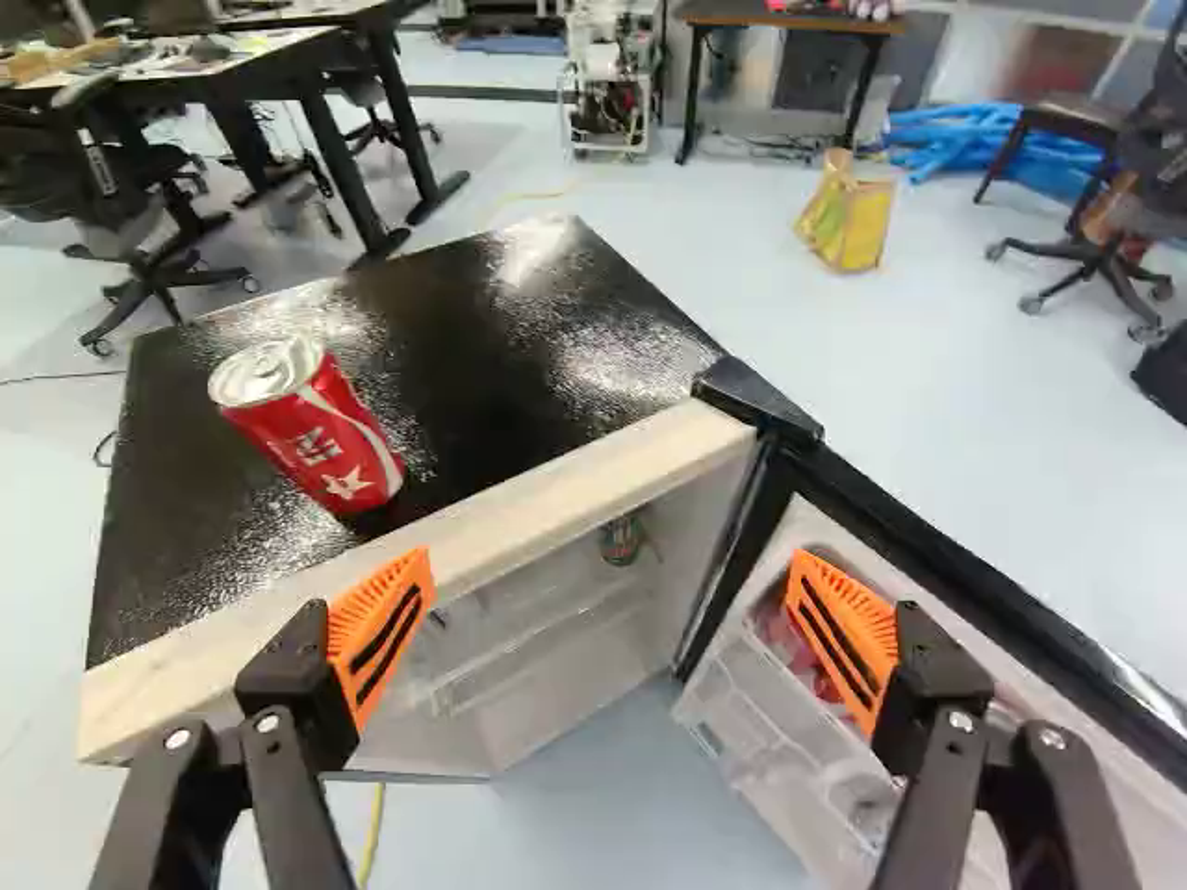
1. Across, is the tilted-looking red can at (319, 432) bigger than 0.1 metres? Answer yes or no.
no
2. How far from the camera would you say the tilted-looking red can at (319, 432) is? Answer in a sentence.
The distance between the lens and the tilted-looking red can at (319, 432) is 25.6 centimetres.
